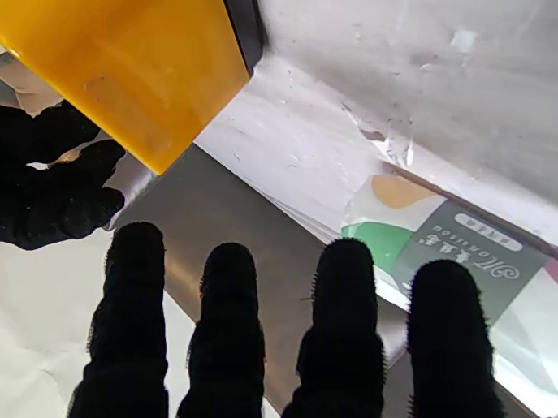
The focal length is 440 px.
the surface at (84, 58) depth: 13.3 cm
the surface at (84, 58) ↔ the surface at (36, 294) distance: 55.6 cm
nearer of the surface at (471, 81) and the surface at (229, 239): the surface at (471, 81)
